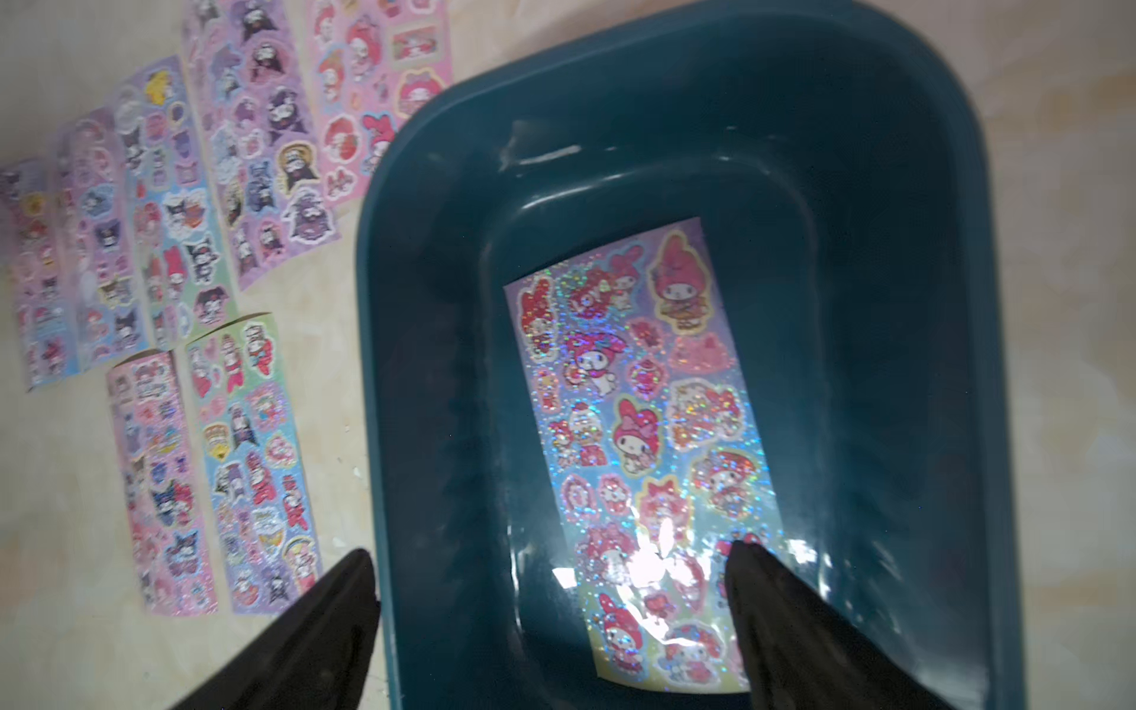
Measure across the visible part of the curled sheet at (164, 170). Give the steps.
Real size ≈ 17.6 cm
Edges: (142, 69), (200, 335)
Apparent size = √((200 − 142)² + (335 − 69)²) = 272 px
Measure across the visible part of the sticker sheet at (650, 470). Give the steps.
Real size ≈ 8.5 cm
Edges: (555, 493), (761, 445)
Apparent size = √((761 − 555)² + (493 − 445)²) = 212 px
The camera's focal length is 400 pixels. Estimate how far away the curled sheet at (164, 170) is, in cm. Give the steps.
Depth = focal length × real size ÷ apparent size = 400 × 17.6 ÷ 272 = 25.9 cm
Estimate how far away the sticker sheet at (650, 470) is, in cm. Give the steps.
Depth = focal length × real size ÷ apparent size = 400 × 8.5 ÷ 212 = 16.0 cm
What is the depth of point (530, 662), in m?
0.180
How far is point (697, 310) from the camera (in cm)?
15.3
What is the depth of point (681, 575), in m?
0.158
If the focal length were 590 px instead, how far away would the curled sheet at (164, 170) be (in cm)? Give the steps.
Depth = focal length × real size ÷ apparent size = 590 × 17.6 ÷ 272 = 38.2 cm
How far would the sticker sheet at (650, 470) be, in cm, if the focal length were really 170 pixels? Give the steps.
Depth = focal length × real size ÷ apparent size = 170 × 8.5 ÷ 212 = 6.8 cm
